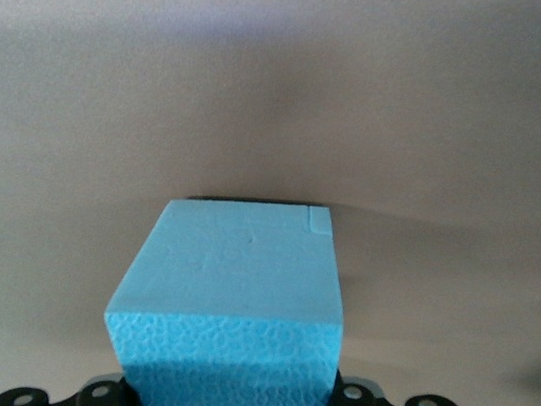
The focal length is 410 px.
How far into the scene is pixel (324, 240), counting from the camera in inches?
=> 5.0 inches
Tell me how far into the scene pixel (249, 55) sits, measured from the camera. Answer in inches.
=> 5.0 inches
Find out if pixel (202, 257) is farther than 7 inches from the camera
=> No
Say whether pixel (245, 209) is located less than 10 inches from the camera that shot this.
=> Yes
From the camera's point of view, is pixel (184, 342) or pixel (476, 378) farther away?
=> Pixel (476, 378)
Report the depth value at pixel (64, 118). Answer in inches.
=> 5.6 inches
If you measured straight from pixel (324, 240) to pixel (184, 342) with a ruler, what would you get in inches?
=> 2.0 inches
